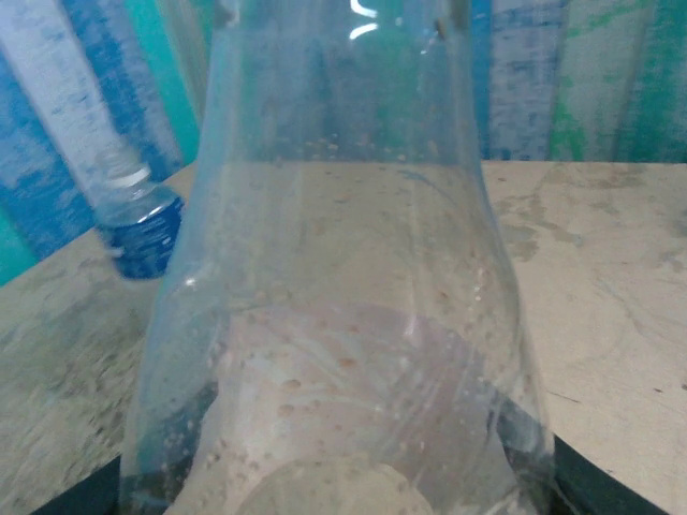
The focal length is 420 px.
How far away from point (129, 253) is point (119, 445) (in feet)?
0.422

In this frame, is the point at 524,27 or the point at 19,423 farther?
the point at 524,27

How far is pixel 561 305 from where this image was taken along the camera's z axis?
0.324 m

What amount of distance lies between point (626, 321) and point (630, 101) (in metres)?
0.355

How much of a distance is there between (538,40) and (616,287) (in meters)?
0.345

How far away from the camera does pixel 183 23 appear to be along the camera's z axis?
66.4 centimetres

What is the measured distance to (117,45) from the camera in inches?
23.35

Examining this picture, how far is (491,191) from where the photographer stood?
489 mm

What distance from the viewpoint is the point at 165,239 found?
11.65 inches

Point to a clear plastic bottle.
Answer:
[344, 322]

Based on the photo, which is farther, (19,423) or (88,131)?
(88,131)

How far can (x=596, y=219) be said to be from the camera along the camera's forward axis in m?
0.413

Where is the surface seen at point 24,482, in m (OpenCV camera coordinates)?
(-0.204, 0.142, 0.264)

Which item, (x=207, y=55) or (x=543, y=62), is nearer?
(x=543, y=62)

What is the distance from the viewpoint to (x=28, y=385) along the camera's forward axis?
334mm

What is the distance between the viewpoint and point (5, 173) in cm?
48.1

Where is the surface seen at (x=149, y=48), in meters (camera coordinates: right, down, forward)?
(-0.302, -0.323, 0.641)

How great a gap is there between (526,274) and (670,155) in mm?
348
